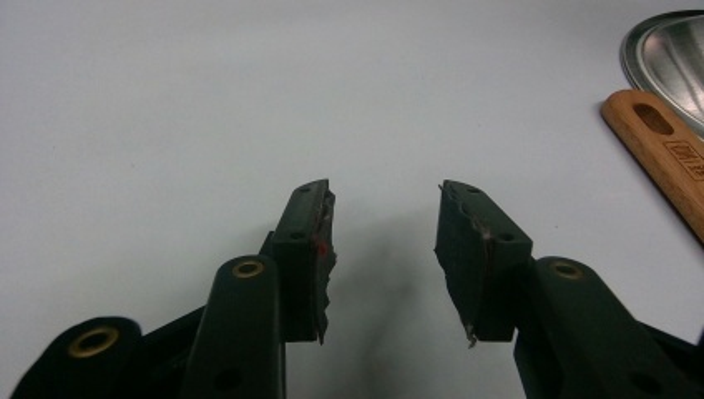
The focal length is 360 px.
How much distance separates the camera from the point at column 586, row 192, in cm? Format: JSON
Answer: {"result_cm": 14.1}
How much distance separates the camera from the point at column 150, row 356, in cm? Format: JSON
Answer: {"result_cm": 6.1}
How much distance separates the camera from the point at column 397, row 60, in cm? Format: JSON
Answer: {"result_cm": 18.8}
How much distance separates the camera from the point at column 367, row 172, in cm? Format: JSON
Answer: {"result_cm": 14.6}
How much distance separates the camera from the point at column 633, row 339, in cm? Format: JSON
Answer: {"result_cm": 5.2}
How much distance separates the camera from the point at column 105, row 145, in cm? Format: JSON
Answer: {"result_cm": 15.3}
